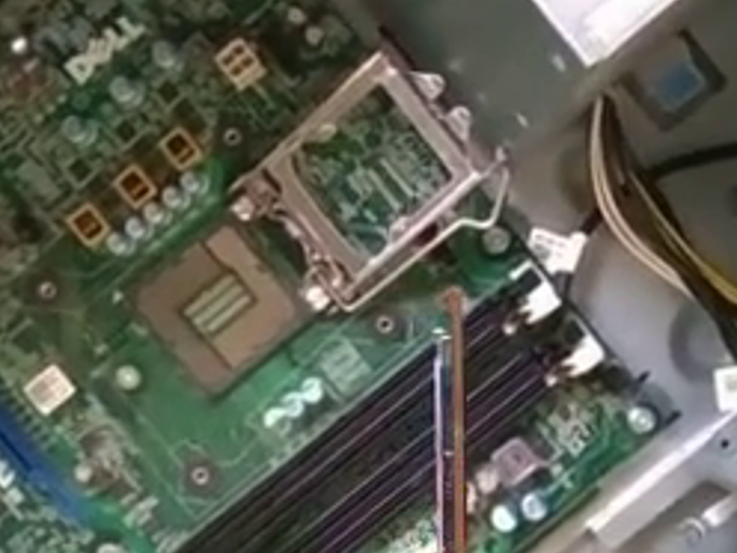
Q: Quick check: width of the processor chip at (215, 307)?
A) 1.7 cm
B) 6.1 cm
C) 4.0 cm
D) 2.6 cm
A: C)
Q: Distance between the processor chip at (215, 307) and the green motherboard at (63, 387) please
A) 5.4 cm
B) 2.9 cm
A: A)
